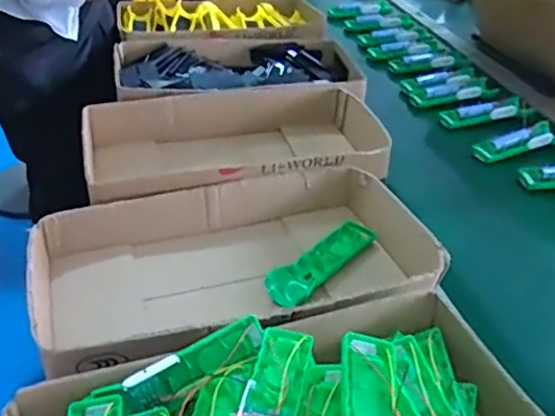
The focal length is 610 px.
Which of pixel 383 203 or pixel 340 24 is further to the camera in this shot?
pixel 340 24

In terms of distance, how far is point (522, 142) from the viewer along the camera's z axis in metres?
0.997

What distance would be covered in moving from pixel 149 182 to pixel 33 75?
47.0cm

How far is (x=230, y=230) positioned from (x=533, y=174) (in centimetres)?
47.7

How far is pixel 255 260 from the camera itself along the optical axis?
2.437 feet

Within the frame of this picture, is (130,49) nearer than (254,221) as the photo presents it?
No

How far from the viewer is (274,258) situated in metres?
0.743

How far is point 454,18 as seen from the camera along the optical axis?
170.6cm

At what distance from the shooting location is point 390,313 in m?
0.604

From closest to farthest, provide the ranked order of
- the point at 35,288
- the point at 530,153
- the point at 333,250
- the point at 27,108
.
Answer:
the point at 35,288 < the point at 333,250 < the point at 530,153 < the point at 27,108

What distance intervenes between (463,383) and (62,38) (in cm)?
85.3

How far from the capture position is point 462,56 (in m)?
1.305

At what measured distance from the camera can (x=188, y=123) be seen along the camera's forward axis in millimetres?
980

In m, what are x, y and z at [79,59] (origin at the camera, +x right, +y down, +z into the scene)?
(-0.362, -0.271, 1.085)

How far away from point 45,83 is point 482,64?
87.5 cm

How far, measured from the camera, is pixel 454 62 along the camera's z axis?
1.283 m

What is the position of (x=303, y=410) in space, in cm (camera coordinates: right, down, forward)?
(1.9, 15.2, 46.9)

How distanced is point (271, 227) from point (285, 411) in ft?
1.146

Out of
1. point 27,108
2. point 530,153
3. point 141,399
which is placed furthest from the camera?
point 27,108

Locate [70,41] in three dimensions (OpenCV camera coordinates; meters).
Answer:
(-0.369, -0.297, 1.053)

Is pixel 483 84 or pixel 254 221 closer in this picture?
pixel 254 221

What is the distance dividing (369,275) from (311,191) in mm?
147

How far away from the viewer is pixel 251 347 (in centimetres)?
54.9
